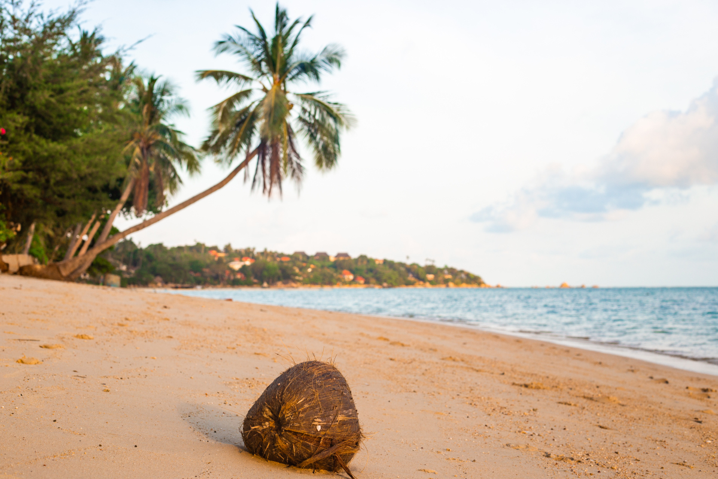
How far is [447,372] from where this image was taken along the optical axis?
6812mm

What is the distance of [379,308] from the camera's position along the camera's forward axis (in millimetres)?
33250

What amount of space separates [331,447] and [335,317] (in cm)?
1229

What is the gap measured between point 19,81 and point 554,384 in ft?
51.6

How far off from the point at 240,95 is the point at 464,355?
12.3 metres

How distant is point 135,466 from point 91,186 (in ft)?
55.2

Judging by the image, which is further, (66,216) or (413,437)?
(66,216)

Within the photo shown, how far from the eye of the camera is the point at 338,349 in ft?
24.9

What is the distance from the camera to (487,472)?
3168 millimetres

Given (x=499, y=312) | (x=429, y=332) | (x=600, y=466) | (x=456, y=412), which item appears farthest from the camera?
(x=499, y=312)

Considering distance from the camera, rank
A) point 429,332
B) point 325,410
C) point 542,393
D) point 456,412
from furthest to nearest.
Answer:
point 429,332 > point 542,393 > point 456,412 > point 325,410

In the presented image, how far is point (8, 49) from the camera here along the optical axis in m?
12.6

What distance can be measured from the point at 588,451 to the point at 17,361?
5033mm

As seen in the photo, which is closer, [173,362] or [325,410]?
[325,410]

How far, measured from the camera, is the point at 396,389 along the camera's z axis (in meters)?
5.32

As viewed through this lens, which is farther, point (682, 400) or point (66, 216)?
point (66, 216)

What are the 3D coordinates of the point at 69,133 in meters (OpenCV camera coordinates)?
(-9.23, -3.38, 14.39)

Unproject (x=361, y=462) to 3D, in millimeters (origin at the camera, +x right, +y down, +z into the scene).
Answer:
(14, 1519, 3082)

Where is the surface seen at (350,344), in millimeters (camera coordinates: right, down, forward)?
(-163, 1970, 8484)

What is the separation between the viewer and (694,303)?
3925 centimetres

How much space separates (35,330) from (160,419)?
3321 mm

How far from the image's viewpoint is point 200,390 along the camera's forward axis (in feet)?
13.6

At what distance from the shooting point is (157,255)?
71.6 metres
